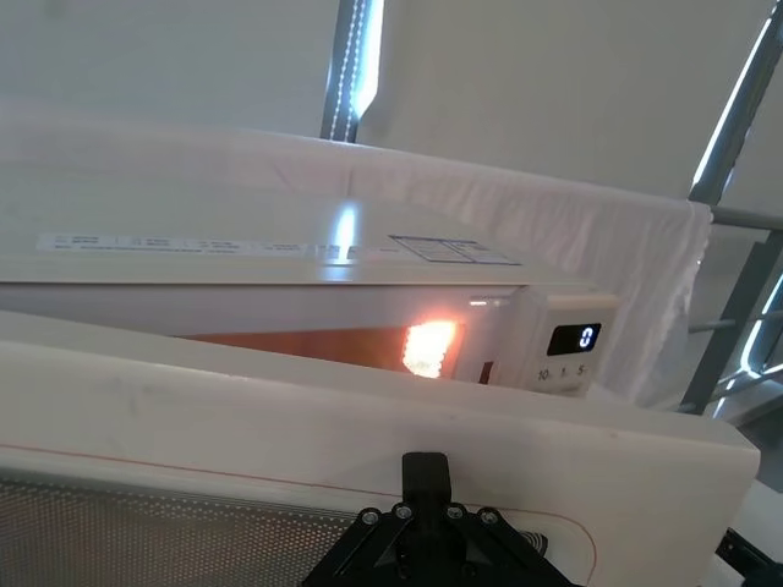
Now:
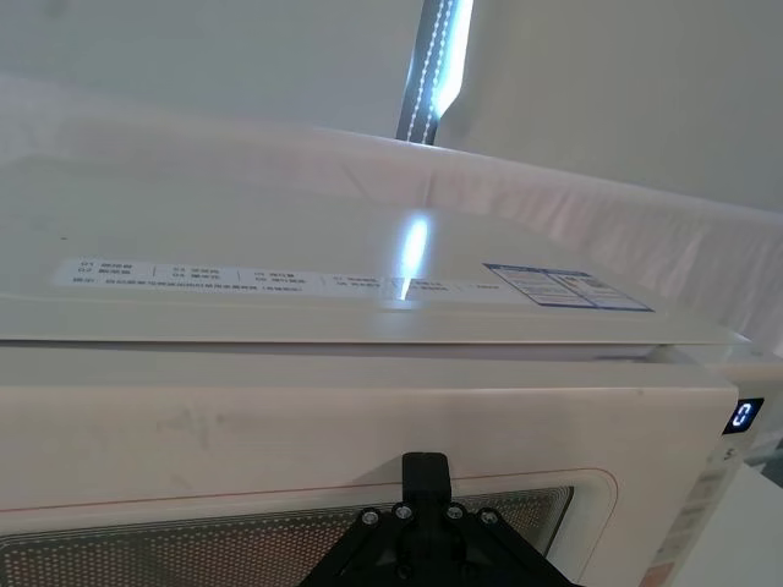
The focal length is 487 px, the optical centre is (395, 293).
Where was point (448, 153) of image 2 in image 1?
[365, 150]
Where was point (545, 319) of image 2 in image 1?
[432, 271]
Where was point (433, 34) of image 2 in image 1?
[348, 43]
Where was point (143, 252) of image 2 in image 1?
[109, 230]
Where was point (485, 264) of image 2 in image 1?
[390, 236]
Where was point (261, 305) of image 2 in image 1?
[210, 262]
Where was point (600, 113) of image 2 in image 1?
[503, 111]
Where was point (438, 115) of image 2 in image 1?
[358, 115]
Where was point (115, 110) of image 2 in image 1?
[56, 116]
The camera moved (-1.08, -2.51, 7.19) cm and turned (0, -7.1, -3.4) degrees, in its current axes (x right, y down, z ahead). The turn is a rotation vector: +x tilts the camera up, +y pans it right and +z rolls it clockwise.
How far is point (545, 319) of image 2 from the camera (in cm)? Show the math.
Match in image 1: (432, 271)
Lens distortion: small
With the camera's turn undone = (432, 271) rotated by (0, 7.1, 3.4) degrees = (495, 275)
Disparity in x = 495 − 545 = -50 px
Pixels from centre = 495 − 395 = 100 px
Depth = (focal length × move right − pixels from centre × move ahead) / disparity = (487 × (-1.08) − 100 × 7.19) / (-50) = (-525.96 − 719) / (-50) = -1244.96 / (-50) = 24.9 cm
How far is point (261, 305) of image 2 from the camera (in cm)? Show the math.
Match in image 1: (210, 262)
Lens distortion: small
With the camera's turn undone = (210, 262) rotated by (0, 7.1, 3.4) degrees = (278, 254)
Disparity in y = 254 − 305 = -51 px
Pixels from centre = 254 − 293 = -39 px
Depth = (focal length × move down − pixels from centre × move ahead) / disparity = (487 × (-2.51) − (-39) × 7.19) / (-51) = (-1222.37 − (-280.41)) / (-51) = -941.96 / (-51) = 18.5 cm
